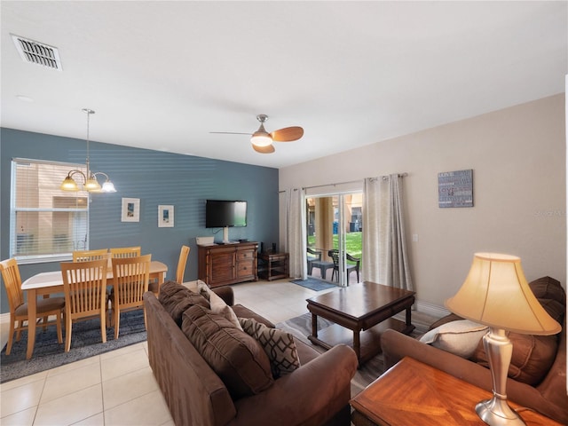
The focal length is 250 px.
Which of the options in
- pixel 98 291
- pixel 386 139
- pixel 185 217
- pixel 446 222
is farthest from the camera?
pixel 185 217

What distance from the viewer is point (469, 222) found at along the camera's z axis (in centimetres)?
316

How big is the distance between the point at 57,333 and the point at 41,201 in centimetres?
204

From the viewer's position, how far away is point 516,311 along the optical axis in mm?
981

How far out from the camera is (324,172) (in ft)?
16.9

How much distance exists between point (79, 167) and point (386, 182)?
4974 mm

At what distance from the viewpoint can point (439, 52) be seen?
6.24 feet

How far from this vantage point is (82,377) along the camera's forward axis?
87.6 inches

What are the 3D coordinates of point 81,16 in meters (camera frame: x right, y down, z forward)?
(-1.28, -1.24, 1.54)

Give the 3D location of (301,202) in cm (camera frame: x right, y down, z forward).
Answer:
(40, -23, 562)

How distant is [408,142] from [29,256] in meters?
5.89

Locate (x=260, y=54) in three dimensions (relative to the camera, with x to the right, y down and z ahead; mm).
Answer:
(-183, -1232, 1909)

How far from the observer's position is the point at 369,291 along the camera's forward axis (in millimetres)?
3031

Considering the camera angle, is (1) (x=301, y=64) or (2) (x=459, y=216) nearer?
(1) (x=301, y=64)

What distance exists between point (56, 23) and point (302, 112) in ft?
7.13

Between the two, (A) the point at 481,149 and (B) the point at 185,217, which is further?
(B) the point at 185,217

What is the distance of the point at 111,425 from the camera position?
1727mm

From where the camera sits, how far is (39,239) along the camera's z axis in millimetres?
3678

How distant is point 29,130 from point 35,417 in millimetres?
3687

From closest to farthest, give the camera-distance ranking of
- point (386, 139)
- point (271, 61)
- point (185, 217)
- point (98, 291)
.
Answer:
point (271, 61) → point (98, 291) → point (386, 139) → point (185, 217)

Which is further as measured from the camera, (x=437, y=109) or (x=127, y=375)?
(x=437, y=109)

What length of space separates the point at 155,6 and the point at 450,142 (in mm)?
3553

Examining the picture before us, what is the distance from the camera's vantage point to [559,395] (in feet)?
3.42
